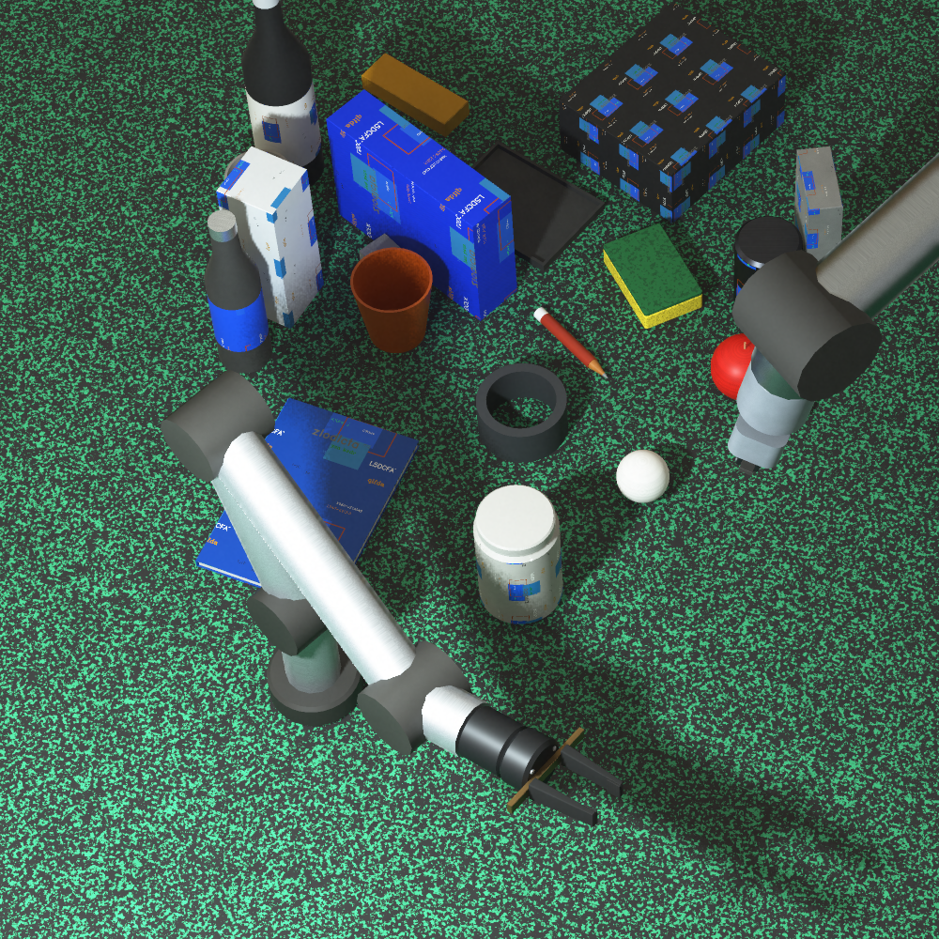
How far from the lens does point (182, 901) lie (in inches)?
130.58

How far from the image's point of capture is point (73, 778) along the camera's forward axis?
3.40 meters

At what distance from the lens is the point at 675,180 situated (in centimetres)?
372.0

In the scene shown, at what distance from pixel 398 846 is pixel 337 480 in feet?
1.47

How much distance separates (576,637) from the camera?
3.47m

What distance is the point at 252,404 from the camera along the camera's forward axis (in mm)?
3149

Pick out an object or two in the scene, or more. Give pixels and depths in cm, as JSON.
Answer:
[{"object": "box", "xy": [423, 202], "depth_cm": 362.4}]

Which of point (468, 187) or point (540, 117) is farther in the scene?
point (540, 117)

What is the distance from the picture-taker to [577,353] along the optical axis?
12.023 feet

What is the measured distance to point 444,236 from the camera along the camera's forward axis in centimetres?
364.0

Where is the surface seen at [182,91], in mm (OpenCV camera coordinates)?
(-339, -446, 3930)

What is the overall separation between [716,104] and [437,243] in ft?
1.20

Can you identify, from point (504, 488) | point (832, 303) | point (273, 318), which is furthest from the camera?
point (273, 318)

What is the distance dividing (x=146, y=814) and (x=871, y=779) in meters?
0.73

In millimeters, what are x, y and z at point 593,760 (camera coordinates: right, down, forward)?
(127, 296, 3384)

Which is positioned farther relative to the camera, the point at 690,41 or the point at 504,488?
the point at 690,41

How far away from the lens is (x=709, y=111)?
3753 mm

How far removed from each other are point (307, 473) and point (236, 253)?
25.0 centimetres
